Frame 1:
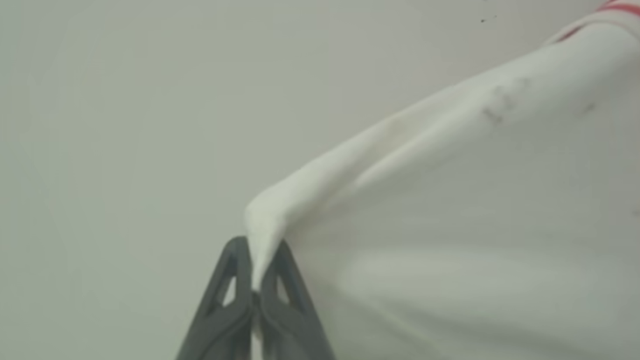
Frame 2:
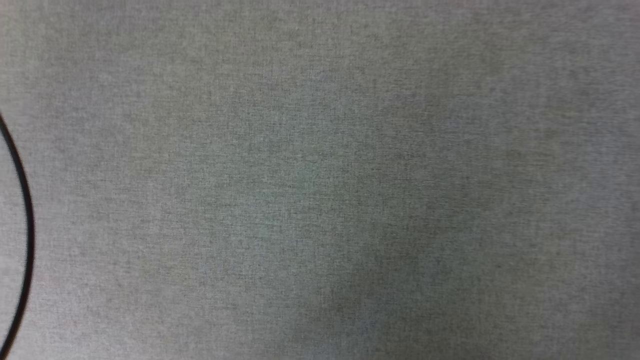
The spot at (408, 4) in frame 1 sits 34 cm from the camera.
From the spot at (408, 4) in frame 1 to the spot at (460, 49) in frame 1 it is 5 cm.
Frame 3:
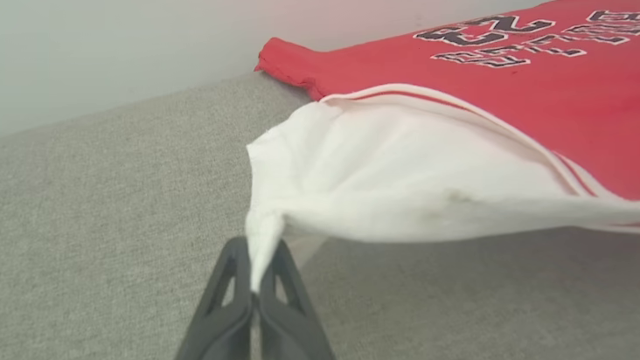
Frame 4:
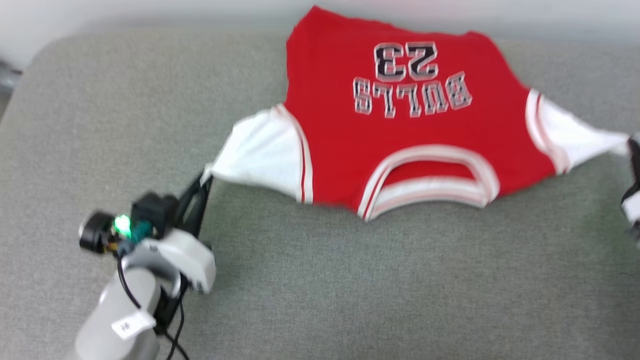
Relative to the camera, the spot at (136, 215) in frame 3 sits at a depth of 22 cm.
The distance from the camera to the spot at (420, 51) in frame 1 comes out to 33 cm.
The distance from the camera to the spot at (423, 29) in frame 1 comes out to 34 cm.
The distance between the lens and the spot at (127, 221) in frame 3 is 21 cm.
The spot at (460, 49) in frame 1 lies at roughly 33 cm from the camera.
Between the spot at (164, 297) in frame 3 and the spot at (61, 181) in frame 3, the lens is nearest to the spot at (164, 297) in frame 3.
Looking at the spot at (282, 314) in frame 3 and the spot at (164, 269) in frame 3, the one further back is the spot at (164, 269) in frame 3.
